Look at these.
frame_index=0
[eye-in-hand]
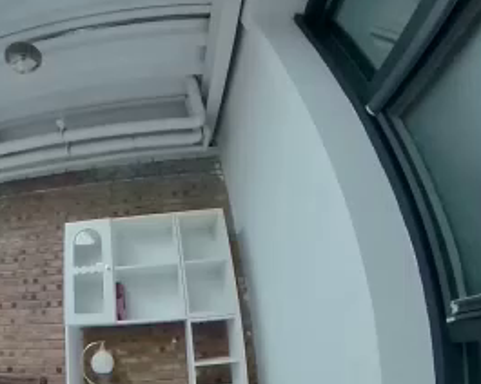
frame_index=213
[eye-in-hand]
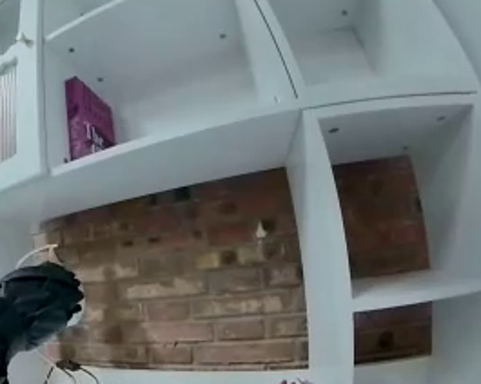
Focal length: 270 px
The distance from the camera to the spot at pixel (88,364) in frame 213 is 0.6 m.
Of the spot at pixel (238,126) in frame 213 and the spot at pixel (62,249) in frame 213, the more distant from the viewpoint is the spot at pixel (62,249) in frame 213.
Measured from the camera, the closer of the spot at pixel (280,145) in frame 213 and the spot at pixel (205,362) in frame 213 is the spot at pixel (280,145) in frame 213.
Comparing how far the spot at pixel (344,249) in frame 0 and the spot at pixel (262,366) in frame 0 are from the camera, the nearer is the spot at pixel (344,249) in frame 0.
